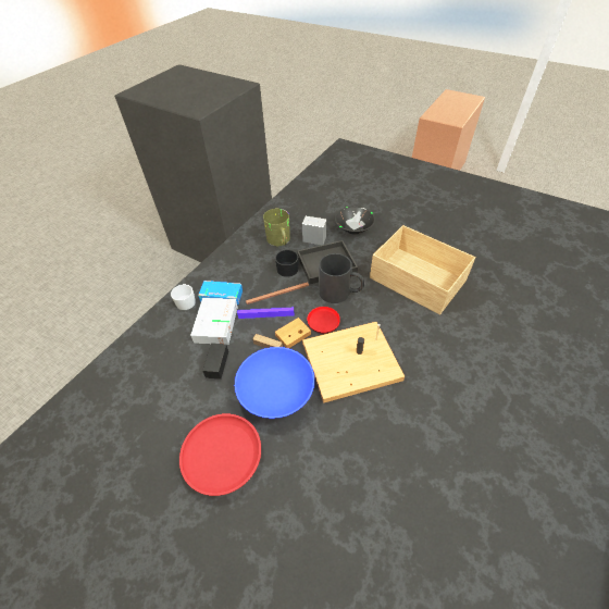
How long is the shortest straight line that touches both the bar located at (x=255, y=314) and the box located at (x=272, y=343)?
6.5 centimeters.

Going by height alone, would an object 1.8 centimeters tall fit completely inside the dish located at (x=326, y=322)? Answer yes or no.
No.

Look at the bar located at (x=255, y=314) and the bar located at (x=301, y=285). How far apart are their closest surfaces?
3.6 centimeters.

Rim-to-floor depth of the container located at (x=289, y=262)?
4.3 centimeters.

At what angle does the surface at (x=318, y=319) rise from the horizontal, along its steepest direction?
1 degree.

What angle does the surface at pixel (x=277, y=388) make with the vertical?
90 degrees.

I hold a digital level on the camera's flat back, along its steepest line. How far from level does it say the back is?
40 degrees.

